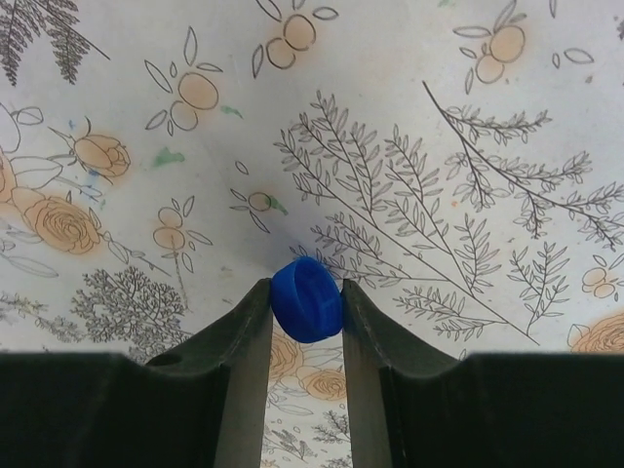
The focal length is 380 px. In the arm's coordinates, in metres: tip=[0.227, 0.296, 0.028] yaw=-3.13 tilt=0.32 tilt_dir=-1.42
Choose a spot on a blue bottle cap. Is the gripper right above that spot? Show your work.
Blue bottle cap: at (306, 301)
Where the gripper would land: (308, 287)
Offset right in the picture ≈ 0.000 m
Offset up in the picture ≈ 0.000 m
Picture right, in the arm's axes = (cos(yaw), sin(yaw)) = (cos(-3.13), sin(-3.13)) = (-1.000, -0.012)
Picture up, in the arm's axes = (-sin(yaw), cos(yaw)) = (0.012, -1.000)
Move = offset right × picture right + offset up × picture up = 0.000 × (-1.000, -0.012) + 0.000 × (0.012, -1.000) = (0.000, 0.000) m
Goal = tip + move = (0.227, 0.296) + (0.000, 0.000) = (0.227, 0.296) m
Distance to move = √(0.000² + 0.000²) = 0.000 m
Lined up (within 0.02 m)? 0.000 < 0.02, so yes
